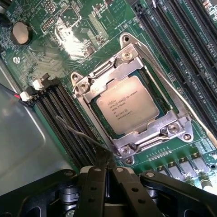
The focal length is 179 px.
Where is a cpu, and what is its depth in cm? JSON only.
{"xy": [127, 103], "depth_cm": 15.0}
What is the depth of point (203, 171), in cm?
14.9
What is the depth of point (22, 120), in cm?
18.1
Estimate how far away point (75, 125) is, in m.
0.180
